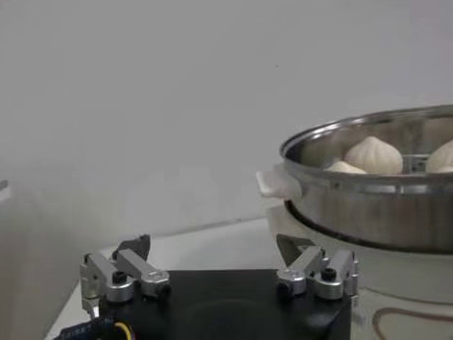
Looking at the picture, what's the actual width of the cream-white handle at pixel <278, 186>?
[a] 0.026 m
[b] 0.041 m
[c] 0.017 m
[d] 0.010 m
b

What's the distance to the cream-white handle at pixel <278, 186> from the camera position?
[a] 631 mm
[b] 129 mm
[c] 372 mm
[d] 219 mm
c

